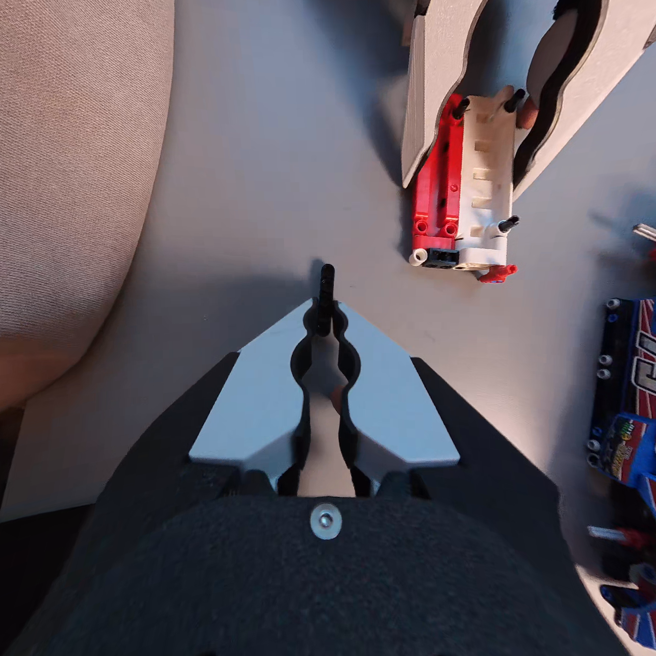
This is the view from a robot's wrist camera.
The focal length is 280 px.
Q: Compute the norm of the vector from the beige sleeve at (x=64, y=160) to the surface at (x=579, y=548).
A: 32.0cm
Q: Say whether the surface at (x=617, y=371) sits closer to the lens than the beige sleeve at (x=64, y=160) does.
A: no
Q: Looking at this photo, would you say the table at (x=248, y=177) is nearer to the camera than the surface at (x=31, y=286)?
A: no
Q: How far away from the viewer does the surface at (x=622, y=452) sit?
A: 14.0cm
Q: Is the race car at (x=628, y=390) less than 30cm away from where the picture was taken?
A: yes
